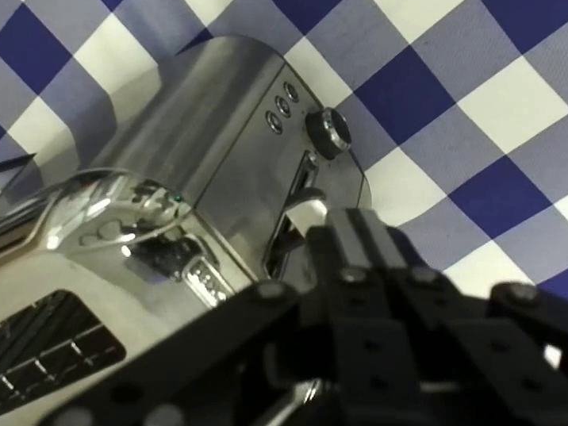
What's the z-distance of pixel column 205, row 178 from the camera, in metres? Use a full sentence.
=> In this image, the depth of pixel column 205, row 178 is roughly 0.222 metres.
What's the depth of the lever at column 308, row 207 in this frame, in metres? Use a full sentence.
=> The estimated depth of the lever at column 308, row 207 from the camera is 0.229 metres.
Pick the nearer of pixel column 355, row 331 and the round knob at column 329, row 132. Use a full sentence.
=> The nearer to the camera, of pixel column 355, row 331 and the round knob at column 329, row 132, is pixel column 355, row 331.
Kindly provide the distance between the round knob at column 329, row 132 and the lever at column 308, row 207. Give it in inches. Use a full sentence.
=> The distance of the round knob at column 329, row 132 from the lever at column 308, row 207 is about 3.5 inches.
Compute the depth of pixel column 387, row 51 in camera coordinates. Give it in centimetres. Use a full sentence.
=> The camera sees pixel column 387, row 51 at a depth of 33.4 centimetres.
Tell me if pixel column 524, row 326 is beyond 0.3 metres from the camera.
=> No.
